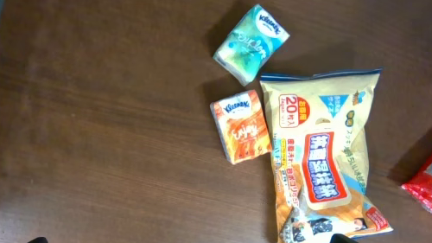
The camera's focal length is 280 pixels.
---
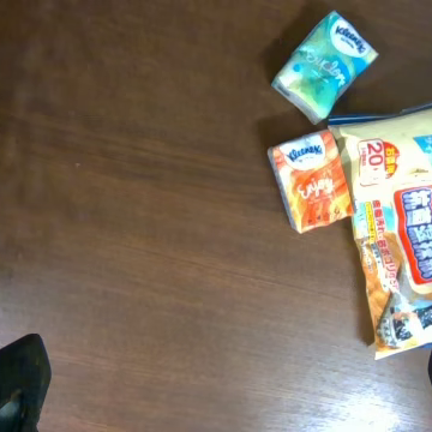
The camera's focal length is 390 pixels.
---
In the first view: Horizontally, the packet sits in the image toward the right.
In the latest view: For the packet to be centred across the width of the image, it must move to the left.
